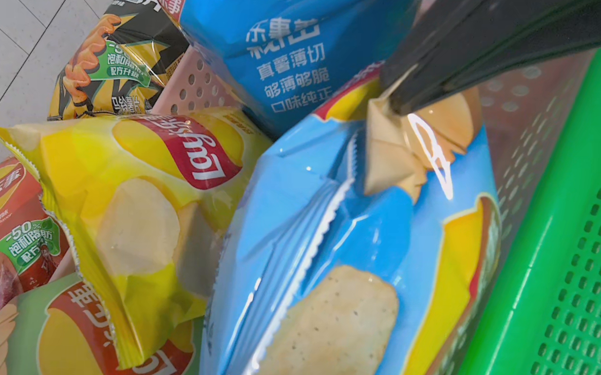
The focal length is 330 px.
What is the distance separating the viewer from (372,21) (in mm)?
136

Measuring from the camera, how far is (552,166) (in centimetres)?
16.8

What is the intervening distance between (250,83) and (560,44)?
0.346ft

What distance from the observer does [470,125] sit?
0.113m

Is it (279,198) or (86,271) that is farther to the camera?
(86,271)

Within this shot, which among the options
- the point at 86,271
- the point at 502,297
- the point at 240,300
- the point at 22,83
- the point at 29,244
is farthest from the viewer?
the point at 22,83

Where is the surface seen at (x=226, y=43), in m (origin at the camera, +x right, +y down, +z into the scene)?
(-0.034, -0.059, 0.143)

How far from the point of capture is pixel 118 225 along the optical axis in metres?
0.121

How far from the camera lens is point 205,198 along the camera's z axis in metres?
0.141

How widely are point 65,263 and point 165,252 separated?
12.2 centimetres

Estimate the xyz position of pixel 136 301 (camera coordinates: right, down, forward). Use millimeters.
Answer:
(-65, 43, 118)

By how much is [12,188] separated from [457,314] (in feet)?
1.030

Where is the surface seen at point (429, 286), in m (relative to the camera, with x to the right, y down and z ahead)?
(0.037, 0.028, 0.104)

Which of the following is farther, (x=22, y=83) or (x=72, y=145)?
(x=22, y=83)

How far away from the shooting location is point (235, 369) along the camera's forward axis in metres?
0.073

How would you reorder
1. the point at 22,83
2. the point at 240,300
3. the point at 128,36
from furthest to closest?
the point at 22,83, the point at 128,36, the point at 240,300

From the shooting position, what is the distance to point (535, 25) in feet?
0.260

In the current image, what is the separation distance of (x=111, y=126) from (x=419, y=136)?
0.420ft

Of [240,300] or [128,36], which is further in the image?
[128,36]

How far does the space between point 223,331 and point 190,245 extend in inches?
2.46

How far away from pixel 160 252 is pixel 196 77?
191 millimetres

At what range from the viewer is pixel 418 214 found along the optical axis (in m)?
0.103

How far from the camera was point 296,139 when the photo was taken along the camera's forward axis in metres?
0.098
